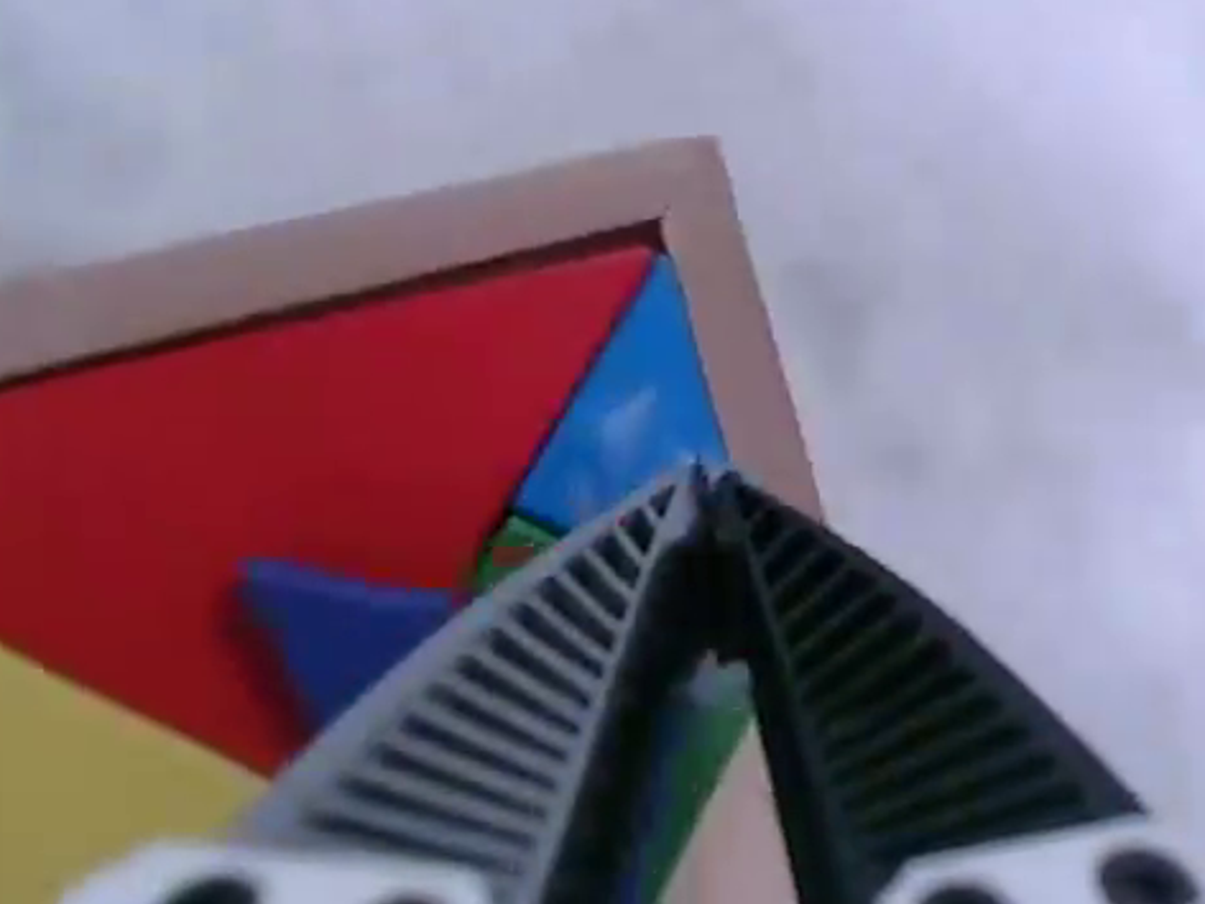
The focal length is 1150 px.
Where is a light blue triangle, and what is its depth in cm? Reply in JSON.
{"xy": [639, 417], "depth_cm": 12.7}
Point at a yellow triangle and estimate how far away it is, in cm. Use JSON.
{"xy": [77, 780], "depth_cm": 10.7}
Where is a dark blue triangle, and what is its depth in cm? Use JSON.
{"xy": [338, 632], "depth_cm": 11.2}
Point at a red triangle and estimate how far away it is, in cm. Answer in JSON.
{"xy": [356, 440], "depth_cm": 11.9}
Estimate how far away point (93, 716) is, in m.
0.11
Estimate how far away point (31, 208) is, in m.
0.12
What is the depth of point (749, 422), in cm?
13.1
